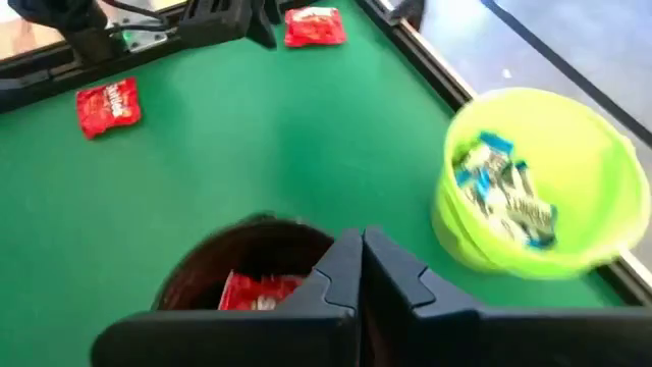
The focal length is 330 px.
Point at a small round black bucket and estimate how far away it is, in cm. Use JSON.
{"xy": [214, 260], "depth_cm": 23.7}
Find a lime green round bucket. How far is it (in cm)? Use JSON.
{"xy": [550, 184], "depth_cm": 31.9}
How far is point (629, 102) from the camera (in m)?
1.52
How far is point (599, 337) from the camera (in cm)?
3.4
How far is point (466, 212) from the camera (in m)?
0.23
